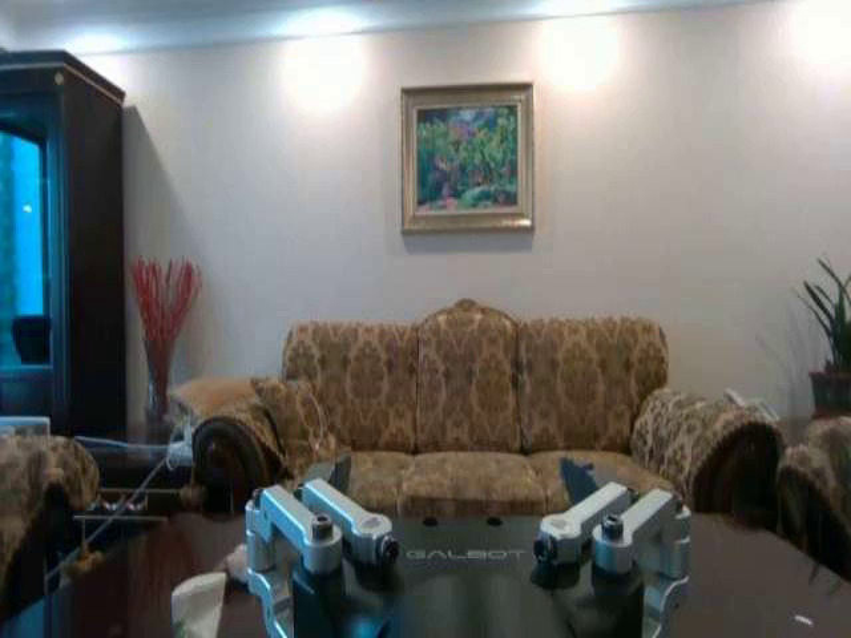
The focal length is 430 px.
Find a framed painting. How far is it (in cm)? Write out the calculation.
Location: (468, 157)
Endpoints: (400, 159), (533, 156)
Size in the image = √((533 - 400)² + (159 - 156)²) = 133 px
True size ≈ 78.7 cm
Depth = focal length · true size / size in the image = 430 · 78.7 / 133 = 254.4 cm
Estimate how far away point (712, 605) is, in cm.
81.1
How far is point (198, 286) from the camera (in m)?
2.708
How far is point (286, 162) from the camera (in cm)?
267.8
